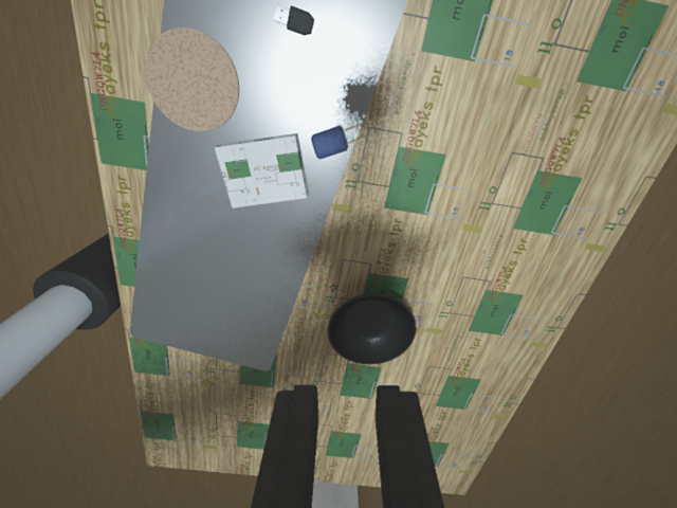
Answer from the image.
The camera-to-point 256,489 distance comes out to 81 mm.
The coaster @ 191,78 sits 312 mm from the camera.
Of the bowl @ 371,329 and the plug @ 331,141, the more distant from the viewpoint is the bowl.
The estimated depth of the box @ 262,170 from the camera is 330 mm.
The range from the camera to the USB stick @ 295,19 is 286 mm.
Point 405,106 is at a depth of 327 mm.
